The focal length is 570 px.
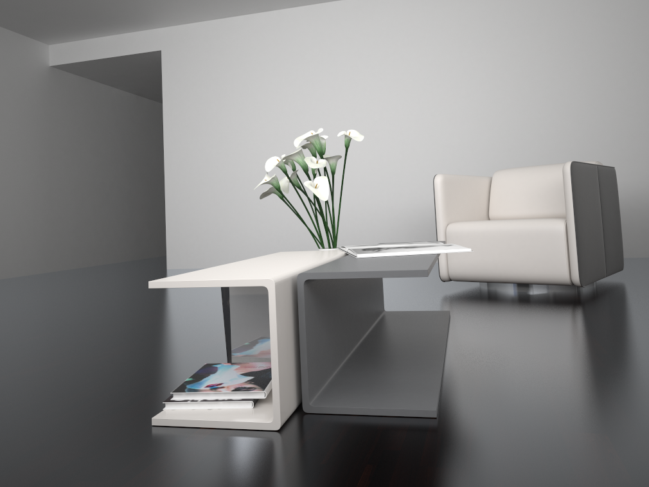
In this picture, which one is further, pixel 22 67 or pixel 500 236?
pixel 22 67

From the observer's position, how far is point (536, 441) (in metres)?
1.12

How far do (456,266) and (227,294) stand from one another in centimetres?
178

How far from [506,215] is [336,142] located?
7.07 feet

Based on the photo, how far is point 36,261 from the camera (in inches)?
235

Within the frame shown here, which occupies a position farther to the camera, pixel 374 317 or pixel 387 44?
pixel 387 44

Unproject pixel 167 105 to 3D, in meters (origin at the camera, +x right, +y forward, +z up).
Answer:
(-1.62, 5.70, 1.42)

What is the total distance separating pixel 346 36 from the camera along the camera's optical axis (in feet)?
16.9

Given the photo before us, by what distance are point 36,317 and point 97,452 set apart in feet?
6.88

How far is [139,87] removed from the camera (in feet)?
23.7

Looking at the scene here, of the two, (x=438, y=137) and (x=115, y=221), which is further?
(x=115, y=221)

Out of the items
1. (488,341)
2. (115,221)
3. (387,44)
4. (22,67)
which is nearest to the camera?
(488,341)

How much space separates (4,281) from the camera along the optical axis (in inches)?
209

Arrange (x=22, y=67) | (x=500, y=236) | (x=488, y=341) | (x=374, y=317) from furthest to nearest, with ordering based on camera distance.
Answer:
(x=22, y=67)
(x=500, y=236)
(x=374, y=317)
(x=488, y=341)

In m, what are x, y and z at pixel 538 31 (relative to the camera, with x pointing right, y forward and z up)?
(1.85, 4.70, 1.82)

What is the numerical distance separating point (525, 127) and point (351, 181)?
1.60 metres

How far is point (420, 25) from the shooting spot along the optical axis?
195 inches

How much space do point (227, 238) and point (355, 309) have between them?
3843mm

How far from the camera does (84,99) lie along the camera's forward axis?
663cm

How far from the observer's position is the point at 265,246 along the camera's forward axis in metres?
5.49

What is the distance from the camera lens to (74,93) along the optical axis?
647 cm

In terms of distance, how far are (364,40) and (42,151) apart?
11.9 ft

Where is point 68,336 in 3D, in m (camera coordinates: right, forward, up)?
(-1.06, 2.40, -0.38)
